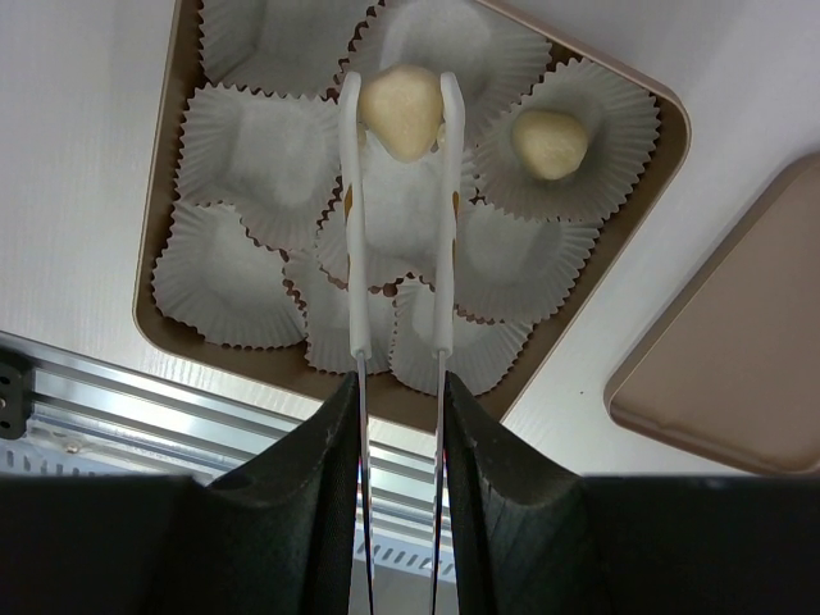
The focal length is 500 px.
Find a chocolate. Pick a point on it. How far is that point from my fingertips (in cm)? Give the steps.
Where the fingertips would meet: pixel (401, 378), depth: about 14.9 cm
Chocolate: pixel (401, 122), depth: about 16.7 cm
Ahead = object depth - fingertip depth = 16.7 - 14.9 = 1.8 cm
Right of the fingertips: about 0.0 cm
Down from the fingertips: about -8.3 cm
Total distance = sqrt(ahead^2 + right^2 + down^2) = sqrt(1.8^2 + 0.0^2 + (-8.3)^2) = 8.5 cm
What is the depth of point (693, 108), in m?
0.23
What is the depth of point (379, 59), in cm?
20.9
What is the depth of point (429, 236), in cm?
25.8
